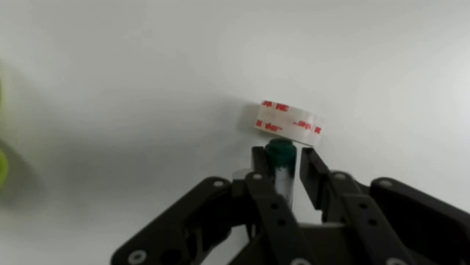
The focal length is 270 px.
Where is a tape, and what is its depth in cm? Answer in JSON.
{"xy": [283, 120], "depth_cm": 16.6}
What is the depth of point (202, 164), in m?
0.190
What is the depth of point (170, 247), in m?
0.085
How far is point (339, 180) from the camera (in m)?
0.124
